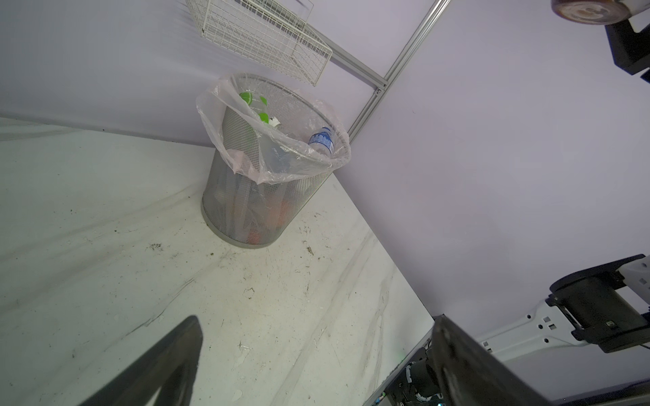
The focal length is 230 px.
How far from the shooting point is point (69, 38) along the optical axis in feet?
1.397

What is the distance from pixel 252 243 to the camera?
52.2 centimetres

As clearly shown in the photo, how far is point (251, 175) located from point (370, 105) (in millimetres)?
750

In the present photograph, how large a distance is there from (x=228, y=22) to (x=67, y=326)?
0.594m

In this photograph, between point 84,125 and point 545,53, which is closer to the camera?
point 84,125

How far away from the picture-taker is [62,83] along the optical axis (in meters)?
0.464

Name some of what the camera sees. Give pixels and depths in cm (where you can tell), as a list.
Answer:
- blue-labelled bottle (322, 140): 45.2 cm
- green-labelled bottle (252, 100)
- bin (246, 211): 44.9 cm

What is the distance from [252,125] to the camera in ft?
1.031

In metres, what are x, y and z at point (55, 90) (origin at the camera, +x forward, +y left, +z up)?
(0.466, 0.538, 0.209)

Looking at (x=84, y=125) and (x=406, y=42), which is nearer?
(x=84, y=125)

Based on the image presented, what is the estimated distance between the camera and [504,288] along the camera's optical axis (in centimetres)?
67.0

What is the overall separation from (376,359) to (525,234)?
522 millimetres

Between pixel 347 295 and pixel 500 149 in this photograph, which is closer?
pixel 347 295

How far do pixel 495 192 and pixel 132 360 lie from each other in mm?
895

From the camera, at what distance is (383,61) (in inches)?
32.83

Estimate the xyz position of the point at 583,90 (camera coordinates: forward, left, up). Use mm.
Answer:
(557, -648, 249)

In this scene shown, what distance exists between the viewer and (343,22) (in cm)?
65.8

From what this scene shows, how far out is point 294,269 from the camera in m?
0.568
